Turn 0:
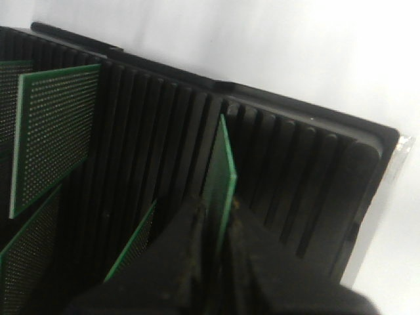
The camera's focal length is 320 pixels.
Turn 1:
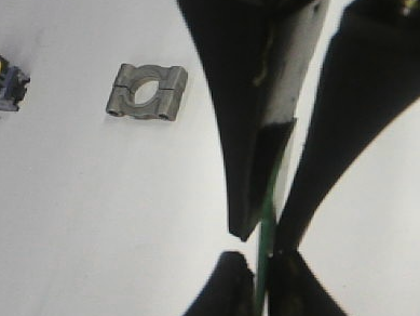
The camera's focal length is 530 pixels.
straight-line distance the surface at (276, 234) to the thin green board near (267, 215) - 8 mm
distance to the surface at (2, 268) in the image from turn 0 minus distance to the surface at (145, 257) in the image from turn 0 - 79 mm
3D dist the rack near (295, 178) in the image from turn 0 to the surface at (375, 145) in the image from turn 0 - 35 mm
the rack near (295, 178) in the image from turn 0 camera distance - 145 mm
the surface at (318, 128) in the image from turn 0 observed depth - 140 mm
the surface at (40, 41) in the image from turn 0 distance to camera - 199 mm
